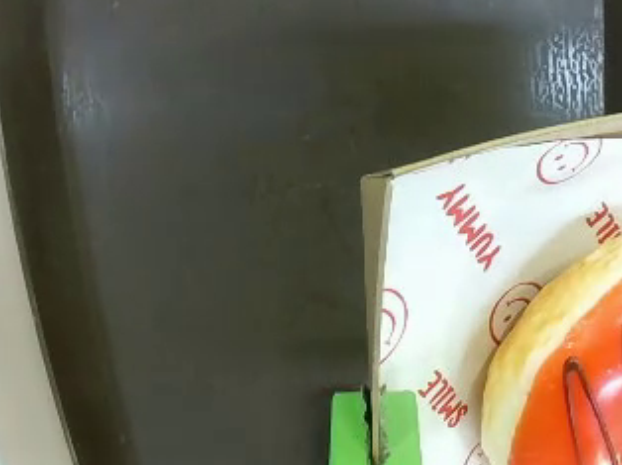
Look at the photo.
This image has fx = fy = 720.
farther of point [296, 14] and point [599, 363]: Point [296, 14]
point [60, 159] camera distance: 33 centimeters
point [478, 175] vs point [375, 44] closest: Point [478, 175]
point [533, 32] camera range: 29 centimeters
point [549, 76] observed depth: 29 centimeters
